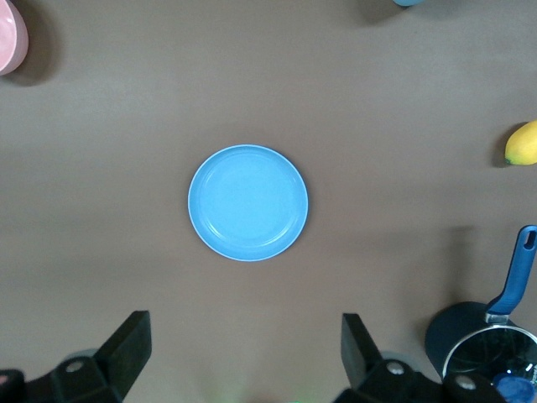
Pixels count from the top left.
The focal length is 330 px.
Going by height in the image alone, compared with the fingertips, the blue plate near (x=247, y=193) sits higher.
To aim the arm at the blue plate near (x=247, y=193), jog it 25 millimeters left and 30 millimeters up.
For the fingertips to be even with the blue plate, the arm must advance 396 millimeters.
